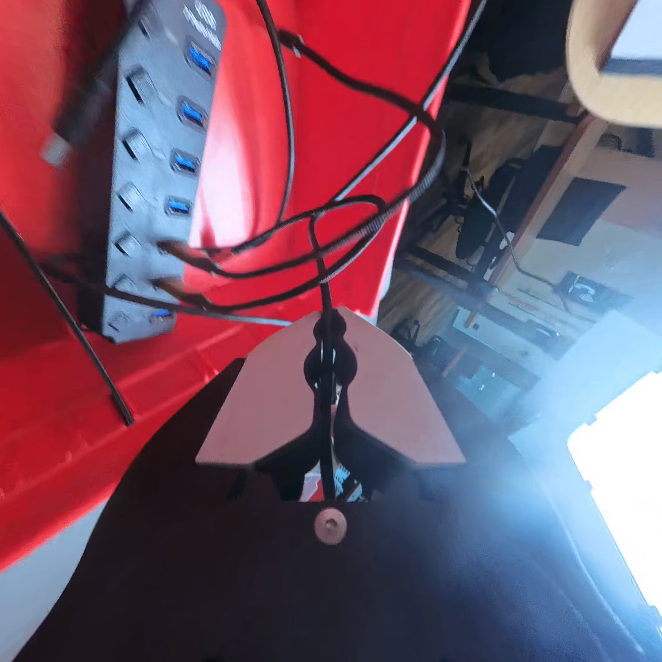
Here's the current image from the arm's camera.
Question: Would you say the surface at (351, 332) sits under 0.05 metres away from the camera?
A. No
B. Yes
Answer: A. No

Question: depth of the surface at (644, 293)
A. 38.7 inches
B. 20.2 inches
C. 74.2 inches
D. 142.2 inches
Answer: D. 142.2 inches

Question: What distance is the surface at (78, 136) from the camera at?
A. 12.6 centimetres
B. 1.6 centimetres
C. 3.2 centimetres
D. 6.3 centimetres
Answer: A. 12.6 centimetres

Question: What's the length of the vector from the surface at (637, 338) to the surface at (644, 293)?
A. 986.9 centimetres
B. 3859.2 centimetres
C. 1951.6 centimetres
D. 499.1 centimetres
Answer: D. 499.1 centimetres

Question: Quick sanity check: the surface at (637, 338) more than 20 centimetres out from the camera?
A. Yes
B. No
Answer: A. Yes

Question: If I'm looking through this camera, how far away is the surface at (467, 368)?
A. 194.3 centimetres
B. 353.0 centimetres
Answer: B. 353.0 centimetres

